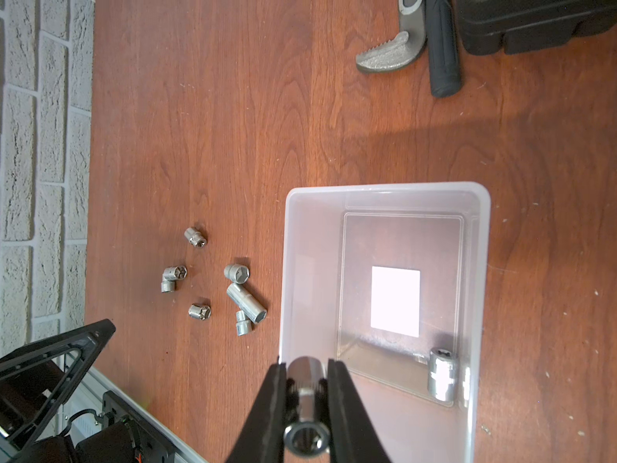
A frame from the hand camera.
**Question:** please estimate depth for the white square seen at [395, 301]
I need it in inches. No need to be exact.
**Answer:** 8 in

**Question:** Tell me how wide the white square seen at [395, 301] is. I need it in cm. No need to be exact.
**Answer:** 4 cm

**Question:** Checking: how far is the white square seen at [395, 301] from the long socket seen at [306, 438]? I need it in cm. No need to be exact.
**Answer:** 15 cm

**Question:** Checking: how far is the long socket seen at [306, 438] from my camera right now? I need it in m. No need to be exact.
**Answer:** 0.06 m

